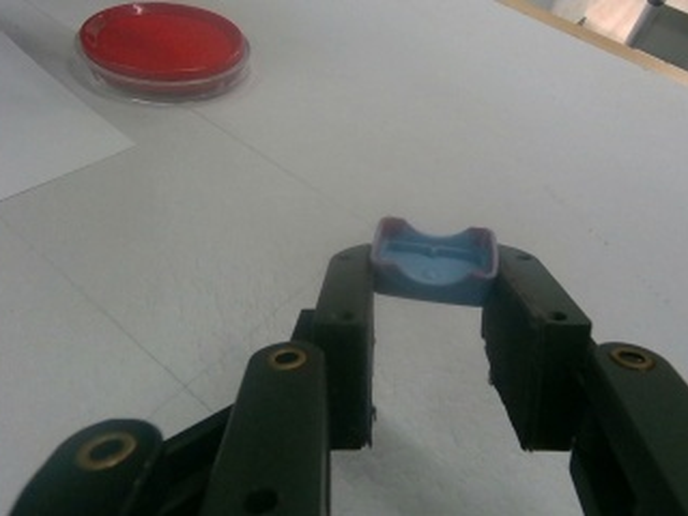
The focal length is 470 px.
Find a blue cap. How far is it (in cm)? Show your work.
Location: (435, 261)
Opposite edges: (370, 254), (498, 270)
Apparent size = sqrt((498 - 370)^2 + (270 - 254)^2) = 129 px
True size ≈ 2.3 cm
Depth = focal length * true size / apparent size = 470 * 2.3 / 129 = 8.4 cm
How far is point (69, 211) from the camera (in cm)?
16.8
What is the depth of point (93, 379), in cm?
13.1
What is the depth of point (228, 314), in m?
0.153
